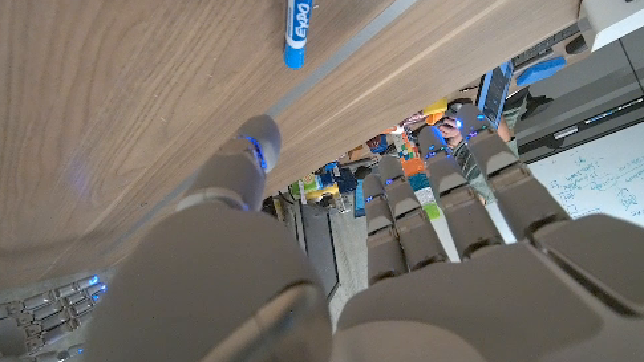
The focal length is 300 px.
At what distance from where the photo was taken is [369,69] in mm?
340

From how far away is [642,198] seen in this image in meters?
1.340

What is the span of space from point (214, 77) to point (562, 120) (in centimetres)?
205.1

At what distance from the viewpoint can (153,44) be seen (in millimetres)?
237

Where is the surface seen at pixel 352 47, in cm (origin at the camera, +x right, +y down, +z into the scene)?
(3.2, -12.3, 29.3)

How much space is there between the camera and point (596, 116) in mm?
1522

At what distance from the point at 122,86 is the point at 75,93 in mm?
35

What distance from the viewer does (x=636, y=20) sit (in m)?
0.294

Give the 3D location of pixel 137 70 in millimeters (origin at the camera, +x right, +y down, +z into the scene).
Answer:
(-149, -83, 258)

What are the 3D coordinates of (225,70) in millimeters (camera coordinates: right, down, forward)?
(-88, -94, 285)

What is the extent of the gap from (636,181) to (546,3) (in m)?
1.733

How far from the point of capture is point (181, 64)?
10.36 inches

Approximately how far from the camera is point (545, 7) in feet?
1.005

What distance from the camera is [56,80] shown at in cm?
24.8

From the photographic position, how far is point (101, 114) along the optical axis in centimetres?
30.1

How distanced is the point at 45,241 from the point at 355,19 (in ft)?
2.326

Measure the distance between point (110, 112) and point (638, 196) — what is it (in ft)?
6.863

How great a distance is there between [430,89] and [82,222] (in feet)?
2.134
